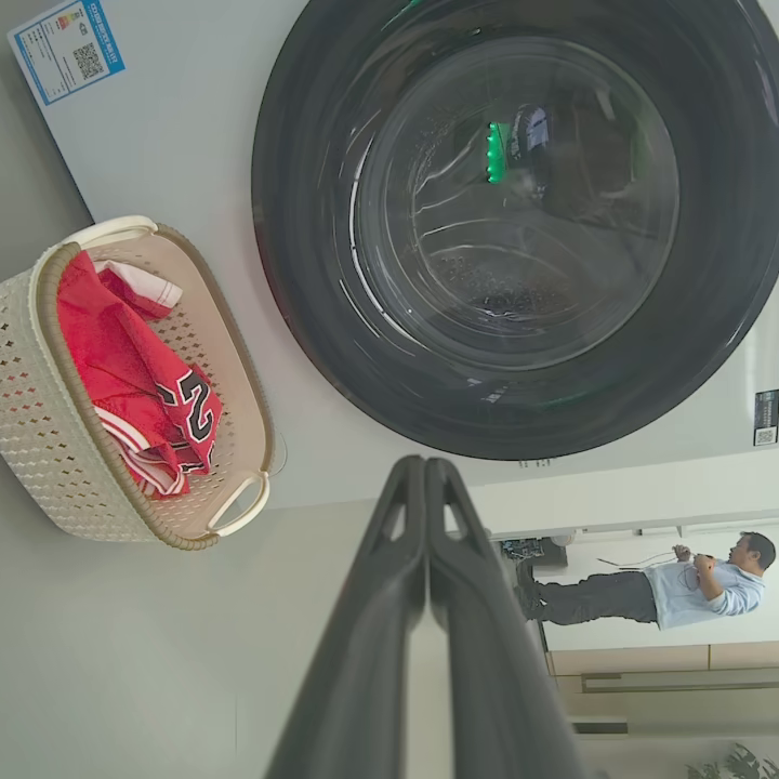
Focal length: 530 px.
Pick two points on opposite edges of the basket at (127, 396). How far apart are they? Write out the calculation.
True size ≈ 24.9 cm
Edges: (6, 461), (239, 338)
Size in the image = √((239 - 6)² + (461 - 338)²) = 263 px
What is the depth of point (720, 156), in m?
0.463
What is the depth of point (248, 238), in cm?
55.3
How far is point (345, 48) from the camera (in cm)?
45.1
